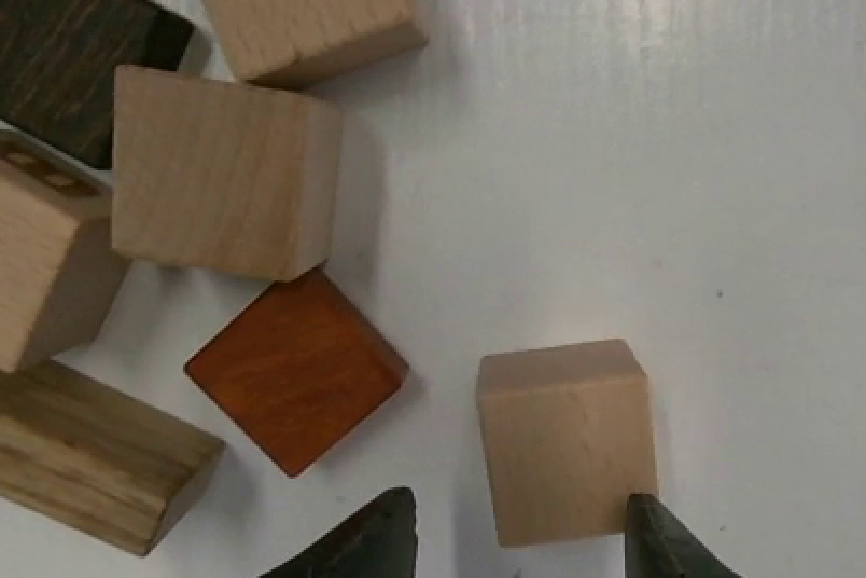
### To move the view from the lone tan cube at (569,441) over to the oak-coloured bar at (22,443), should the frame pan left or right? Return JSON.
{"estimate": "left"}

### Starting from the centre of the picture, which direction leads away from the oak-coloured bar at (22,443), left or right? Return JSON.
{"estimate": "right"}

